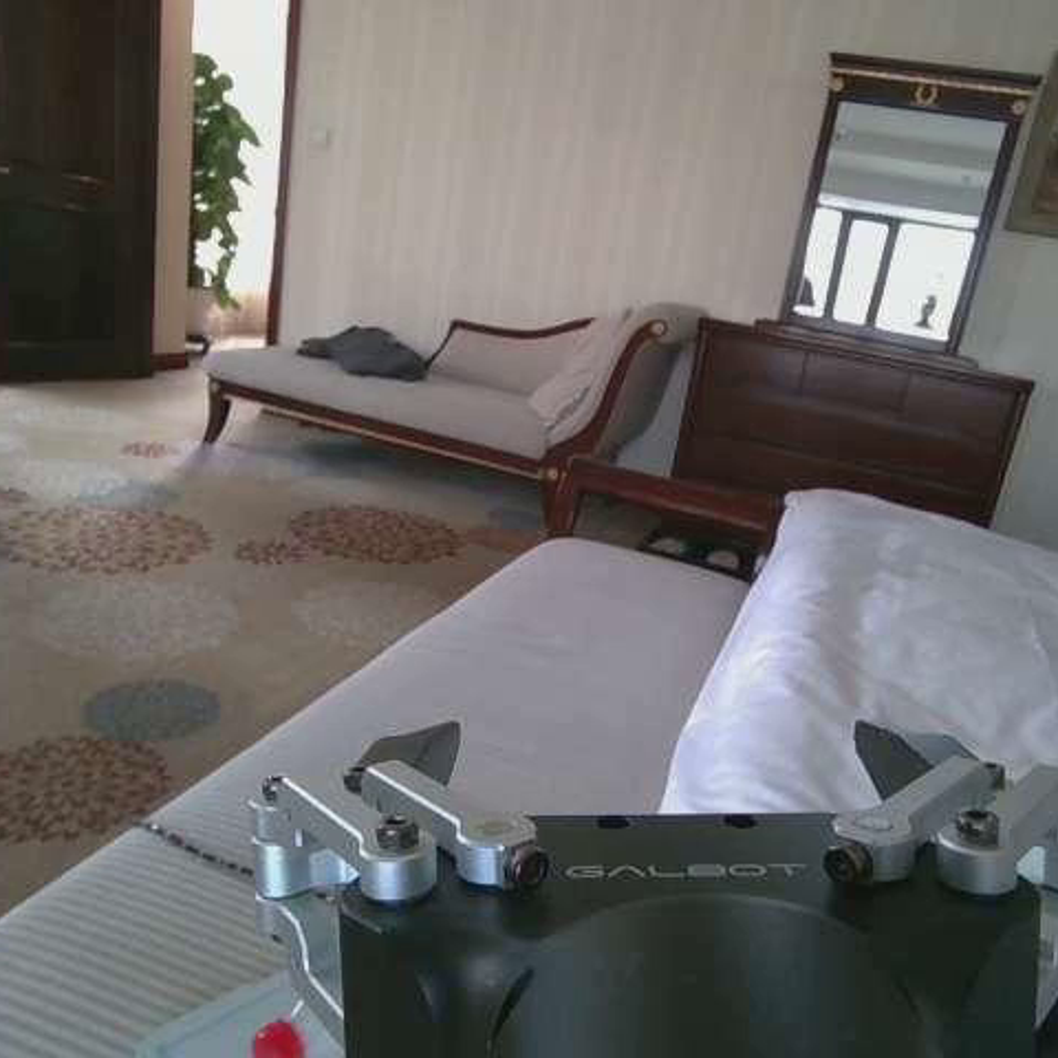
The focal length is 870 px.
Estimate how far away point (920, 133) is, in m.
3.178
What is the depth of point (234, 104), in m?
4.917
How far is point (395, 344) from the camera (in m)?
3.577
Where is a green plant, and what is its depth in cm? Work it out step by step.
Pixel: (219, 155)
Opposite edges: (221, 305), (227, 73)
Size in the image = sqrt((227 - 221)^2 + (305 - 73)^2) = 232 px
True size ≈ 127.8 cm
Depth = focal length * true size / size in the image = 870 * 127.8 / 232 = 479.2 cm
